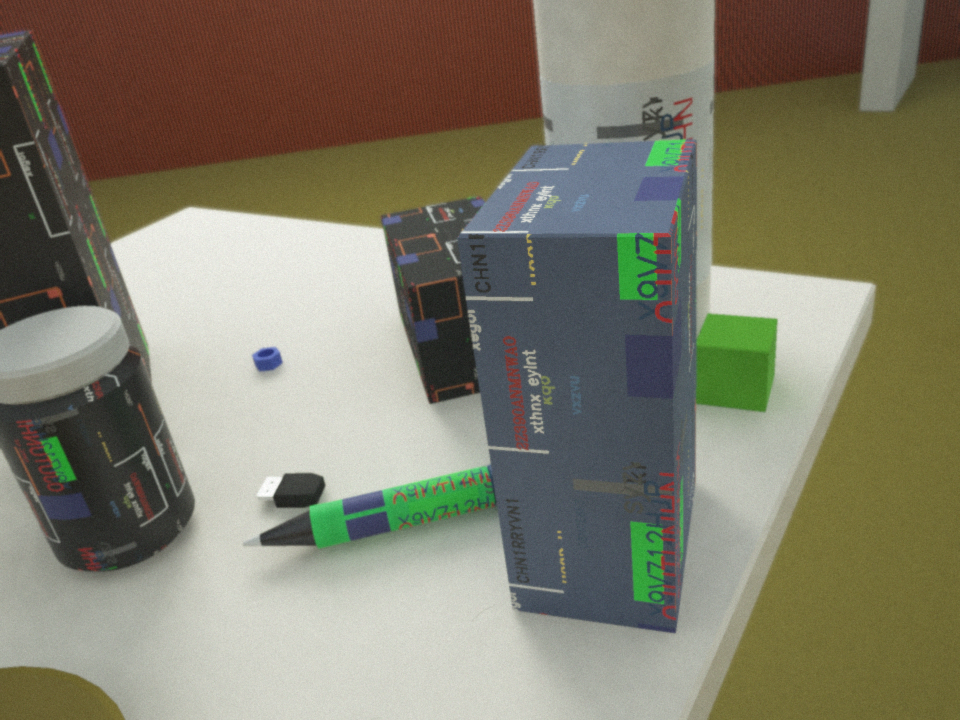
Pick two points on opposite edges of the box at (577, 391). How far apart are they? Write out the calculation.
Physical size ≈ 17.6 cm
Edge pixels: (577, 144), (577, 618)
Size in the image = 618 − 144 = 474 px
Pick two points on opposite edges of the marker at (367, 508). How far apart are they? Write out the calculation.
Physical size ≈ 1.8 cm
Edge pixels: (364, 494), (373, 534)
Size in the image = √((373 − 364)² + (534 − 494)²) = 41 px
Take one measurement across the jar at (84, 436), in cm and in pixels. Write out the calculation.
Physical size ≈ 11.6 cm
Edge pixels: (38, 315), (132, 564)
Size in the image = √((132 − 38)² + (564 − 315)²) = 266 px
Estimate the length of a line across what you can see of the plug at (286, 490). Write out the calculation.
Physical size ≈ 3.2 cm
Edge pixels: (260, 490), (323, 490)
Size in the image = 323 − 260 = 63 px
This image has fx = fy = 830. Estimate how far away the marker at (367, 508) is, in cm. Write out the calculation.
Distance = focal length × physical size ÷ size in the image = 830 × 1.8 ÷ 41 = 36.4 cm
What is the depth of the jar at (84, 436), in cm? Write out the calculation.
Distance = focal length × physical size ÷ size in the image = 830 × 11.6 ÷ 266 = 36.2 cm
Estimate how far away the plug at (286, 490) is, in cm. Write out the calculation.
Distance = focal length × physical size ÷ size in the image = 830 × 3.2 ÷ 63 = 42.2 cm
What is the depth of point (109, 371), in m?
0.340
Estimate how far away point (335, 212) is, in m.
2.800
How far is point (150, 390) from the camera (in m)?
0.363
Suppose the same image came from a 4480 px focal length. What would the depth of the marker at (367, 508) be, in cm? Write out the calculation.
Distance = focal length × physical size ÷ size in the image = 4480 × 1.8 ÷ 41 = 196.7 cm
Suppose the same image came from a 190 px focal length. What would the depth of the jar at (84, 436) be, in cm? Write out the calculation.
Distance = focal length × physical size ÷ size in the image = 190 × 11.6 ÷ 266 = 8.3 cm
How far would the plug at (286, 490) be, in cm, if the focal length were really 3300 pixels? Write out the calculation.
Distance = focal length × physical size ÷ size in the image = 3300 × 3.2 ÷ 63 = 167.6 cm
